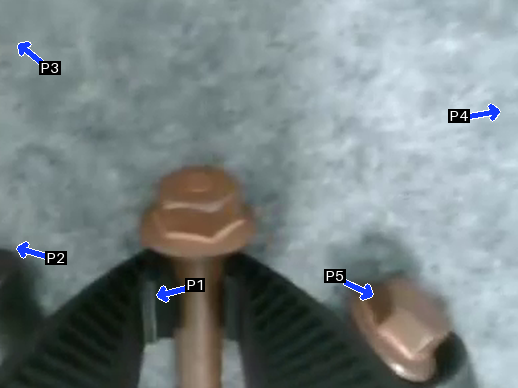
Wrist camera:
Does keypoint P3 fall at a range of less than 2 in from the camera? Nope
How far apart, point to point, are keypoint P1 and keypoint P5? In the real scene, keypoint P1 and keypoint P5 are separated by 1.6 in, point to point.
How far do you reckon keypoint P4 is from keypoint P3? The actual distance between keypoint P4 and keypoint P3 is close to 3.4 in.
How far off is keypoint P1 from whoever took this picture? Along the camera's viewing axis, keypoint P1 is 4.2 in out.
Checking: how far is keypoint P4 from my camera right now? The photo places keypoint P4 at a depth of 4.4 in.
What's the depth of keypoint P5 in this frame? Keypoint P5 has a depth from the camera of 4.6 in.
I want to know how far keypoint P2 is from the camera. Along the camera's viewing axis, keypoint P2 is 4.7 in out.
